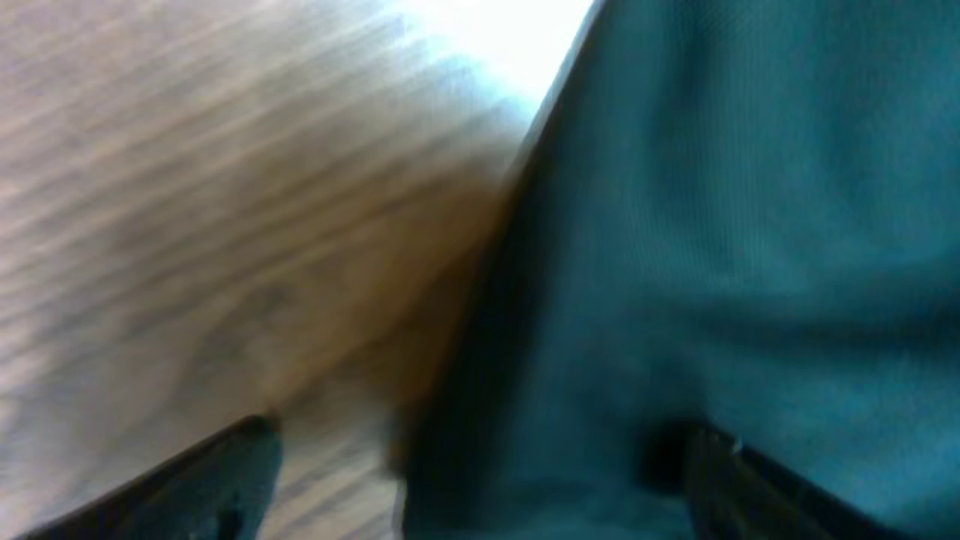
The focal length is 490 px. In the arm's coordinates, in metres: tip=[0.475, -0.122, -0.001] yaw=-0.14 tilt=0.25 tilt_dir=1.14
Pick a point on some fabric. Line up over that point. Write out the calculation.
Fabric: pixel (722, 287)
Where the gripper would land: (475, 432)
Offset right in the picture ~ 0.049 m
Offset up in the picture ~ 0.030 m
Picture right, in the arm's axes = (cos(yaw), sin(yaw)) = (cos(-0.14), sin(-0.14)) = (0.990, -0.140)
Picture up, in the arm's axes = (-sin(yaw), cos(yaw)) = (0.140, 0.990)
Move = offset right * picture right + offset up * picture up = 0.049 * (0.990, -0.140) + 0.030 * (0.140, 0.990) = (0.053, 0.023) m
Goal = tip + move = (0.475, -0.122) + (0.053, 0.023) = (0.528, -0.099) m
Distance to move = sqrt(0.053**2 + 0.023**2) = 0.058 m
Lined up already (within 0.02 m)? 0.058 >= 0.02, so no
